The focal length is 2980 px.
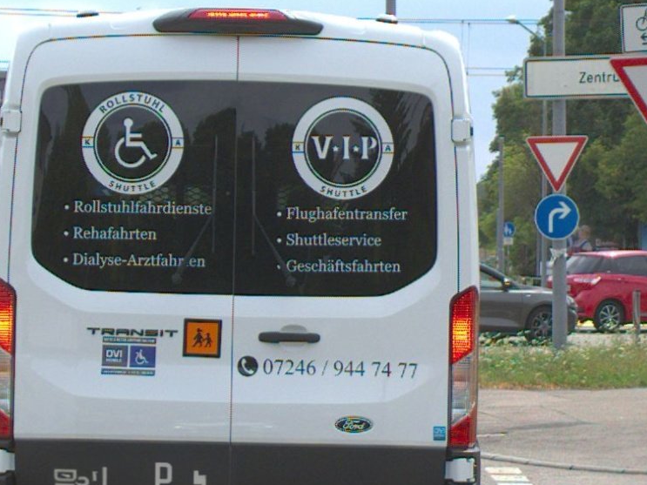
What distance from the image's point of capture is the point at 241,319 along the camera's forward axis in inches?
442

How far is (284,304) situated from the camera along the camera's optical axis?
11269 mm

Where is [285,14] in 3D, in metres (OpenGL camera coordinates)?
(-0.14, 0.85, -11.25)

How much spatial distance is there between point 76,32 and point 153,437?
5.13 ft

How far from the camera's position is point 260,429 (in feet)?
36.5

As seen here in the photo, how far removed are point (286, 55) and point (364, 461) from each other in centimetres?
155

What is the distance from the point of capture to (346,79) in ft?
37.1

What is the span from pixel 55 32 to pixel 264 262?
1.19 meters

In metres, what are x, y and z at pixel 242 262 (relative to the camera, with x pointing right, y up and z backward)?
(-0.30, -0.07, -11.19)

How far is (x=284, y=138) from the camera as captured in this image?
11186mm

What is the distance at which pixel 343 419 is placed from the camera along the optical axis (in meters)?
11.1

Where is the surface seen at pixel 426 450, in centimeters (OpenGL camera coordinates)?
(38, -78, -1119)

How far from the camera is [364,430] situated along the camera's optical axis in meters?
11.1

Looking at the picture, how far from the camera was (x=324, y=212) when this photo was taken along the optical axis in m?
11.3

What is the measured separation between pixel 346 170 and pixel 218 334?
30.9 inches

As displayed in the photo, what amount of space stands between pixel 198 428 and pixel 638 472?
11180 mm

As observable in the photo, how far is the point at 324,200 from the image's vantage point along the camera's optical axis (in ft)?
36.9

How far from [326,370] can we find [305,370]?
0.08 meters
